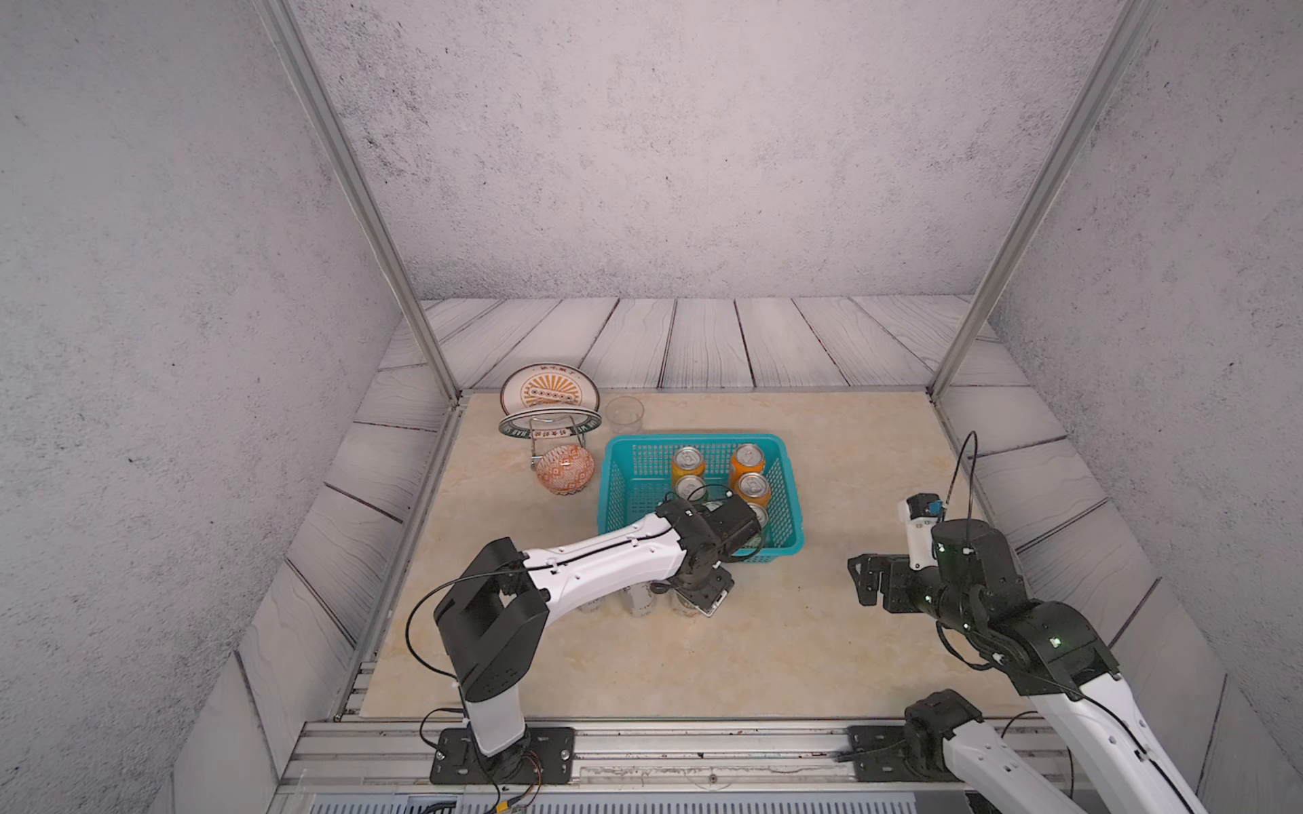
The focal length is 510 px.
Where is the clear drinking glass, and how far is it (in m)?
(625, 413), 1.135 m
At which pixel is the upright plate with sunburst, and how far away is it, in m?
(539, 384), 1.031 m
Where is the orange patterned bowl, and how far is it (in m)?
(565, 470), 1.077 m
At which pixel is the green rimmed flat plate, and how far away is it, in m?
(544, 422), 1.007 m
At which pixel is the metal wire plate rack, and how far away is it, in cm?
(531, 429), 102.7 cm
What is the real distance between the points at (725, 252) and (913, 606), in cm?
69.9
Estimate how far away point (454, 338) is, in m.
1.158
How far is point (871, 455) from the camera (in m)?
1.112
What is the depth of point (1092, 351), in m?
0.819
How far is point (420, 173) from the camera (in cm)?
88.9
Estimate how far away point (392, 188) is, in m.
0.904
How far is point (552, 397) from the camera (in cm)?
106.0
